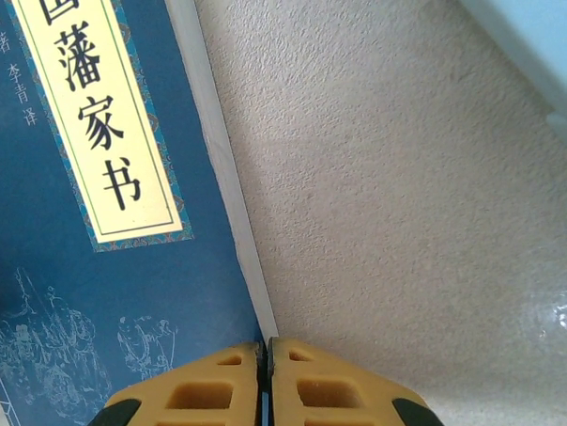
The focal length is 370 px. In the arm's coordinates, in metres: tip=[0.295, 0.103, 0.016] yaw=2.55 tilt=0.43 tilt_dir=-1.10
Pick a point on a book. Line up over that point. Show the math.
Book: at (113, 265)
Spot straight below the gripper: (276, 343)
Offset right in the image ≈ -0.045 m
Offset up in the image ≈ 0.019 m
Image right, in the arm's axes = (cos(yaw), sin(yaw)) = (cos(2.55), sin(2.55)) = (-0.830, 0.558)
Image up, in the arm's axes = (-sin(yaw), cos(yaw)) = (-0.558, -0.830)
Move = offset right × image right + offset up × image up = -0.045 × (-0.830, 0.558) + 0.019 × (-0.558, -0.830) = (0.027, -0.041) m
Goal = tip + move = (0.295, 0.103) + (0.027, -0.041) = (0.322, 0.062) m
Distance to move = √(0.027² + (-0.041)²) = 0.049 m
Lined up before moving (within 0.02 m)? 0.049 ≥ 0.02, so no
